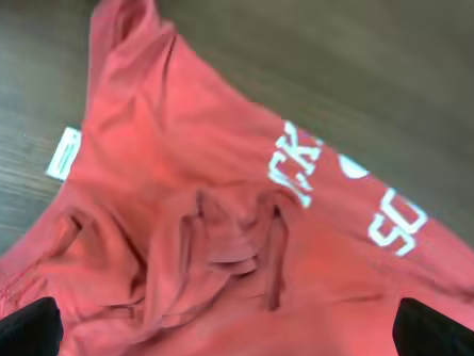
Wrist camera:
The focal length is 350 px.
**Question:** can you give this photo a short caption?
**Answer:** crumpled red cloth with white lettering

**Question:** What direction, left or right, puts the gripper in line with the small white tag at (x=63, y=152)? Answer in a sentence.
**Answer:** From the hand's current position, the small white tag at (x=63, y=152) is to the left.

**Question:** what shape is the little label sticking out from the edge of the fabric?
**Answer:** roughly a rectangle

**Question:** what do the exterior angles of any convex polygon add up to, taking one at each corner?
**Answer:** they always add up to 360 degrees.

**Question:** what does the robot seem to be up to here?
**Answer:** probably handling or folding some cloth

